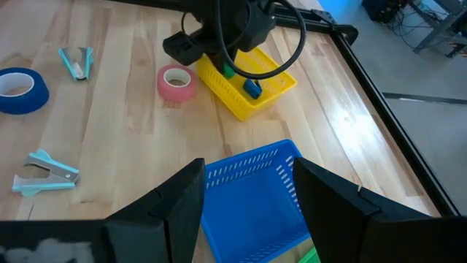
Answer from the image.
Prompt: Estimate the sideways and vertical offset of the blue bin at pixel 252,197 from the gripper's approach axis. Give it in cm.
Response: right by 1.5 / down by 13.9

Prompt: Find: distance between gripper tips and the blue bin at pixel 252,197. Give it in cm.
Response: 21.8

